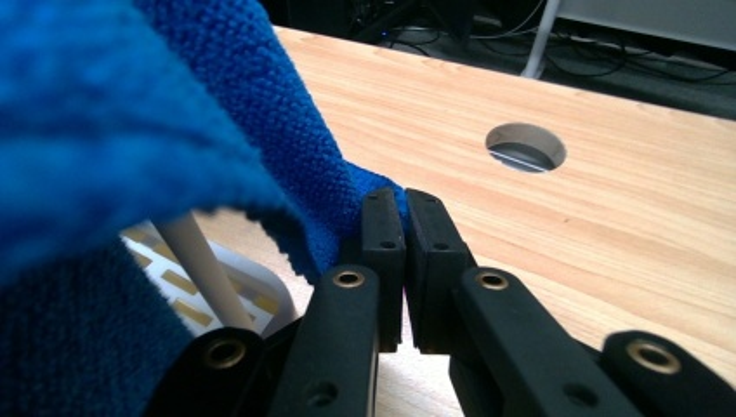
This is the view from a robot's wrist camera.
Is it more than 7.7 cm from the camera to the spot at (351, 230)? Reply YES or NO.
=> YES
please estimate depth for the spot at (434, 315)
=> It's 8.0 cm away.
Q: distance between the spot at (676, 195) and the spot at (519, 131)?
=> I get 9.7 cm.
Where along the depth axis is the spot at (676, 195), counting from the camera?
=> Somewhere near 21.5 cm.
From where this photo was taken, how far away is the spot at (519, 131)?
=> Looks like 26.3 cm.
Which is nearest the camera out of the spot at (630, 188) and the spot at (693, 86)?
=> It's the spot at (630, 188).
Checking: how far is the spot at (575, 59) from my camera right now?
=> The depth is 155.7 cm.
